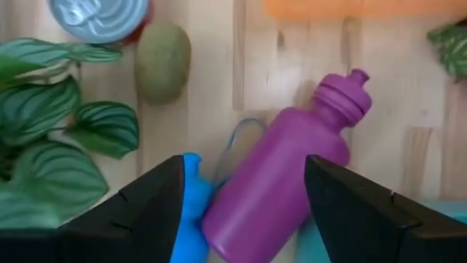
Q: Is the plant at (5, 144) on the left or right of the gripper as seen in the photo? Tell me briefly.
A: Hmm, left.
Q: Does the end effector need a leftward or rightward shift to align with the kiwi at (161, 61)? Tell me briefly.
A: Hmm, left.
Q: How far away along the pointing direction is the kiwi at (161, 61) from the gripper fingertips? Tell me briefly.
A: That'd be 15.1 cm.
Q: Along the approach direction, how far must the gripper still advance to reach the plant at (5, 144)? Tell me briefly.
A: I'd say 6.9 cm.
